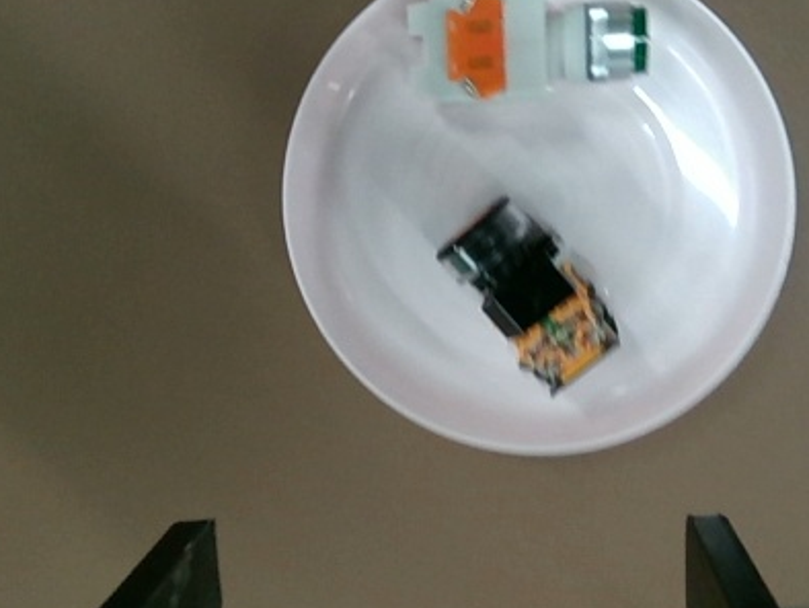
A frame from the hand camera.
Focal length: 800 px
**Needed: the hand-frame displacement taking the fingertips to the white plate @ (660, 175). In inches, please. Leave out the unit. Use signs: + is right and up and forward.**
(2.7, 2.7, 5.4)

